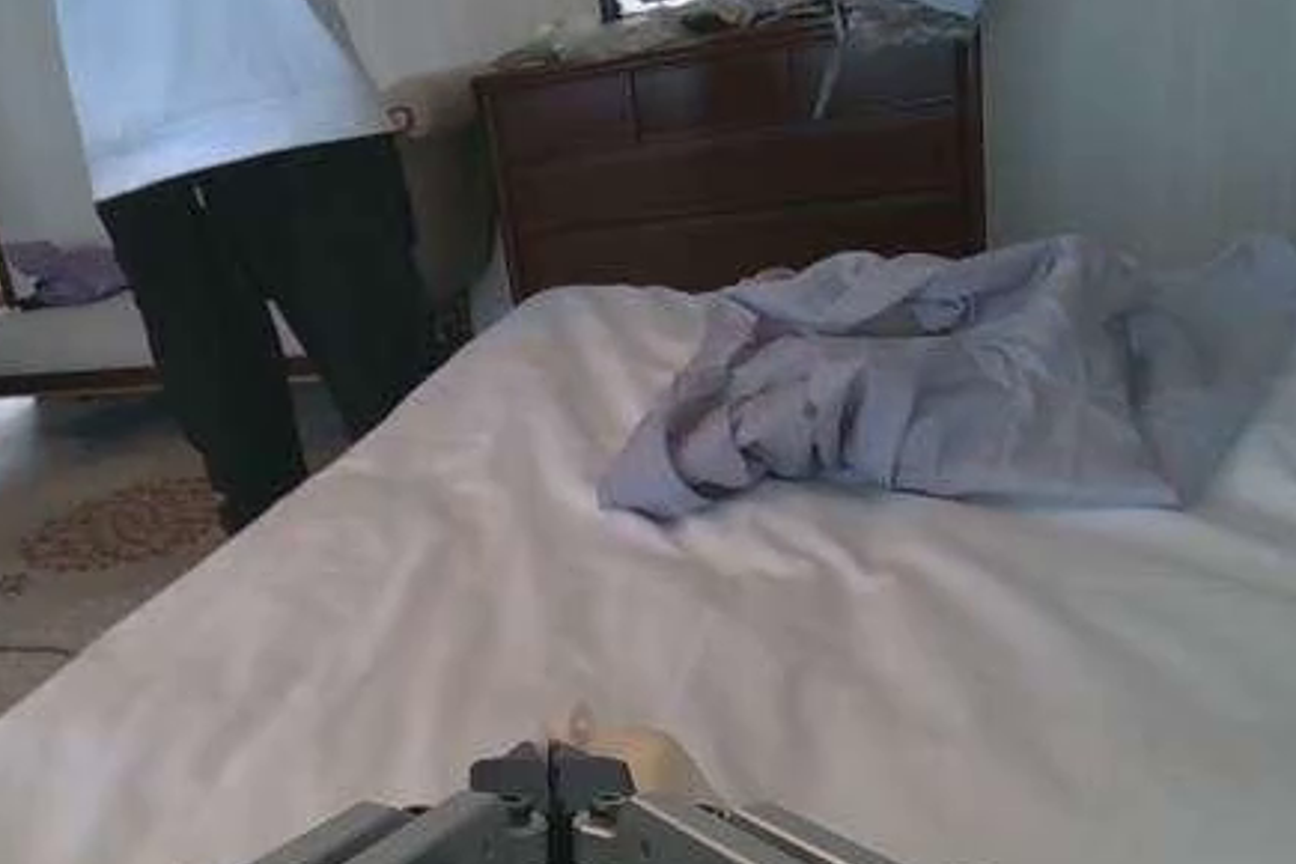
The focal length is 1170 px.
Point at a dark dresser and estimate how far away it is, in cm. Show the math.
Position in the image: (686, 171)
Opposite edges: (500, 189), (981, 123)
Size in pixels = sqrt((981 - 500)**2 + (189 - 123)**2) = 486 px
Actual size ~ 111.4 cm
Distance = focal length * actual size / size in pixels = 1170 * 111.4 / 486 = 268.2 cm
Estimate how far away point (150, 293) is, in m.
1.40
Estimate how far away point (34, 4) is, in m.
3.75
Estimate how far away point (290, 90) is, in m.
1.24
